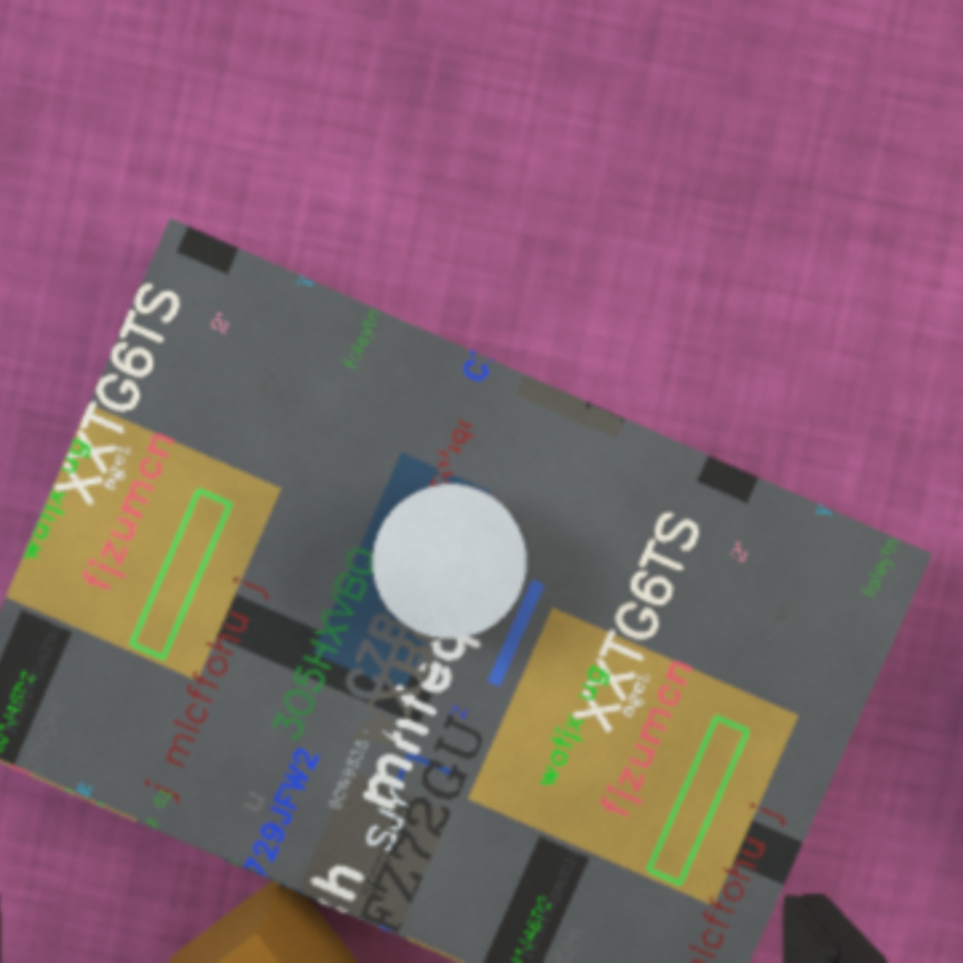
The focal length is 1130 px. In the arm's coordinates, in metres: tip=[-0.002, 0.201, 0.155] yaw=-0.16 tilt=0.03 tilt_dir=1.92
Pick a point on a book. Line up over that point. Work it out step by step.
Book: pixel (391, 744)
Where the gripper would land: (436, 705)
Gap right in the image ≈ -0.012 m
Gap up in the image ≈ -0.011 m
Image right, in the arm's axes = (cos(yaw), sin(yaw)) = (cos(-0.16), sin(-0.16)) = (0.987, -0.159)
Image up, in the arm's axes = (-sin(yaw), cos(yaw)) = (0.159, 0.987)
Move = gap right × image right + gap up × image up = -0.012 × (0.987, -0.159) + (-0.011) × (0.159, 0.987) = (-0.014, -0.009) m
New position = tip + move = (-0.002, 0.201) + (-0.014, -0.009) = (-0.016, 0.192) m
Length of the move = √((-0.014)² + (-0.009)²) = 0.017 m
Lined up before the move (within 0.02 m)? 0.017 < 0.02, so yes
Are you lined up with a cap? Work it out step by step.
Cap: pixel (450, 560)
Where the gripper would land: (436, 705)
Gap right in the image ≈ 0.004 m
Gap up in the image ≈ 0.043 m
Image right, in the arm's axes = (cos(yaw), sin(yaw)) = (cos(-0.16), sin(-0.16)) = (0.987, -0.159)
Image up, in the arm's axes = (-sin(yaw), cos(yaw)) = (0.159, 0.987)
Move = gap right × image right + gap up × image up = 0.004 × (0.987, -0.159) + 0.043 × (0.159, 0.987) = (0.011, 0.042) m
New position = tip + move = (-0.002, 0.201) + (0.011, 0.042) = (0.009, 0.243) m
Length of the move = √(0.011² + 0.042²) = 0.043 m
Lined up (within 0.02 m)? 0.043 ≥ 0.02, so no
